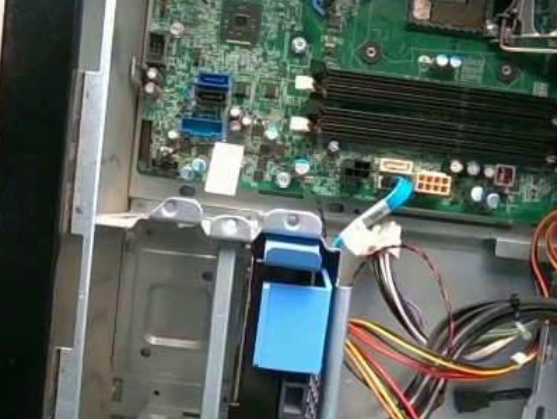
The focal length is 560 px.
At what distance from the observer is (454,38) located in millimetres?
315

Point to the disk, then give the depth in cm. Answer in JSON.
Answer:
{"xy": [288, 320], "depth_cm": 16.6}

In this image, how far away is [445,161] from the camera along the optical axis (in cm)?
31.2

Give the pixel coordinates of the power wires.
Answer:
(444,356)

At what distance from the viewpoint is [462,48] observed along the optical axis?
12.39 inches

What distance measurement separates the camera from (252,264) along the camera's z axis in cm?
17.0

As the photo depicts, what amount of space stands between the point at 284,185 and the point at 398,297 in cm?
8.6

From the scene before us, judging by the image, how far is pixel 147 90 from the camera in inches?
11.60

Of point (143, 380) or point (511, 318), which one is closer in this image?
point (511, 318)

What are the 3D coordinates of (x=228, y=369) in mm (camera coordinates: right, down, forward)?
(-16, 51, 172)

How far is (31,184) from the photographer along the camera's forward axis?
14.6 cm

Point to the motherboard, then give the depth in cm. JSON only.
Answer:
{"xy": [375, 46], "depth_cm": 31.1}

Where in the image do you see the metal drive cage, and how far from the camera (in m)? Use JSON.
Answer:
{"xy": [165, 330], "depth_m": 0.320}

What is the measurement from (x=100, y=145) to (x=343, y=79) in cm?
18.0

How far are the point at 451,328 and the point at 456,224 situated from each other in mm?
74

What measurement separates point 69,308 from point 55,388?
2.4 cm

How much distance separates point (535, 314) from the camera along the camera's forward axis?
27.2cm

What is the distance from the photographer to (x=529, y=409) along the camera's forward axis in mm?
272

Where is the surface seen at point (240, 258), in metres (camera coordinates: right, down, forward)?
(-0.012, 0.016, 0.173)

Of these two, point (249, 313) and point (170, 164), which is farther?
point (170, 164)

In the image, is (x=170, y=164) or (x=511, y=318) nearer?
(x=511, y=318)
